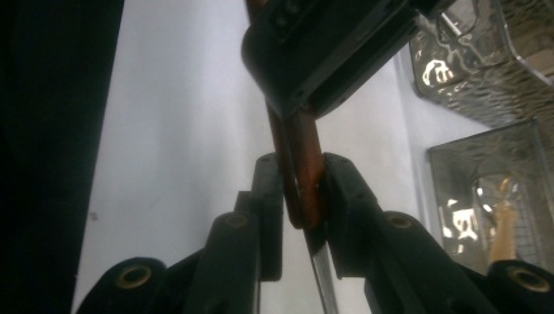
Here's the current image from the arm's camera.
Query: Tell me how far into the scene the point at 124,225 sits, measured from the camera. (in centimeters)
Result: 11.0 centimeters
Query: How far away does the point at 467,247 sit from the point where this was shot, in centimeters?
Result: 21.2 centimeters
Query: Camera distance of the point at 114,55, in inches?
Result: 4.8 inches
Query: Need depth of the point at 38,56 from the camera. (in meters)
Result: 0.107 meters
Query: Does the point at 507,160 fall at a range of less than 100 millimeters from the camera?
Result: No
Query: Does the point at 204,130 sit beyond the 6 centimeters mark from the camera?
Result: Yes
